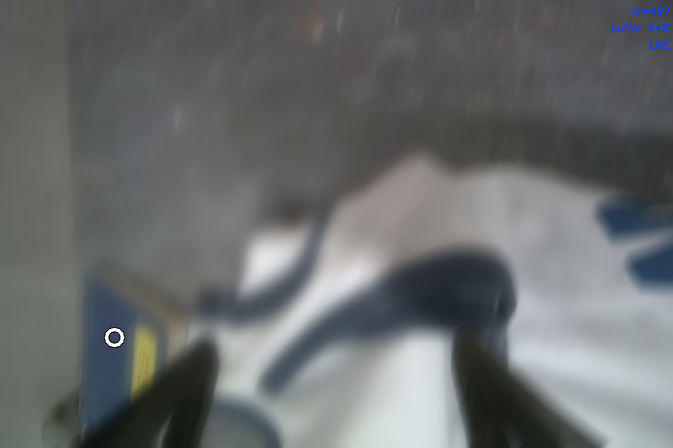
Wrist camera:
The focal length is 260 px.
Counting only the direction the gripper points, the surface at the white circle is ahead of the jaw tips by eleven centimetres.
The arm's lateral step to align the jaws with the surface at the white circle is twenty-one centimetres left.
